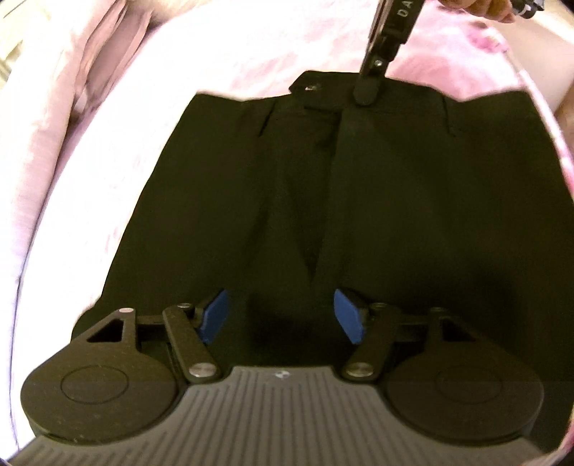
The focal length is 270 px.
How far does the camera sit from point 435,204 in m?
0.140

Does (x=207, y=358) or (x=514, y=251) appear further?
(x=514, y=251)

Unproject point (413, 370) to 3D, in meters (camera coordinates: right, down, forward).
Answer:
(0.032, 0.034, 0.055)

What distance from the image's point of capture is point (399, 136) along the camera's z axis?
16.0 cm

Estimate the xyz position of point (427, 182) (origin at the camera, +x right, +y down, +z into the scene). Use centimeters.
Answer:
(8.6, -3.2, 14.5)

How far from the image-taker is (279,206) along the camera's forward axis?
0.576ft

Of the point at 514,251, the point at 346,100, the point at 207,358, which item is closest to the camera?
the point at 207,358

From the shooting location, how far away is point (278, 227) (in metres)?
0.171

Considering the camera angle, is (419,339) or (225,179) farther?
(225,179)

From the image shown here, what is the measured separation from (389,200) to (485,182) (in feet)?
0.222

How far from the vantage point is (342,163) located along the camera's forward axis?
166 millimetres

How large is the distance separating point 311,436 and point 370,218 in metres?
0.129

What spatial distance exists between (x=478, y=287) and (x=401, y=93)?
0.482 feet

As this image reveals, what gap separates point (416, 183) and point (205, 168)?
158 mm

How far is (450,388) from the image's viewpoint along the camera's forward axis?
46 millimetres

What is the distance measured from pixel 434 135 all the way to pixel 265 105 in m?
0.140

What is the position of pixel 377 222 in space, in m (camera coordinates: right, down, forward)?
(0.053, -0.007, 0.149)

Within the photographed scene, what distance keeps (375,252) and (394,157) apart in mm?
63

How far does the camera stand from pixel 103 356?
0.179 feet

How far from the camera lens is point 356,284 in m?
0.144

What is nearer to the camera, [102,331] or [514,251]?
[102,331]

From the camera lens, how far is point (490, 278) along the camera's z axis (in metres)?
0.116

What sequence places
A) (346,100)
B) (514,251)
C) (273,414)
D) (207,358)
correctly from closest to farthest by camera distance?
(273,414)
(207,358)
(514,251)
(346,100)
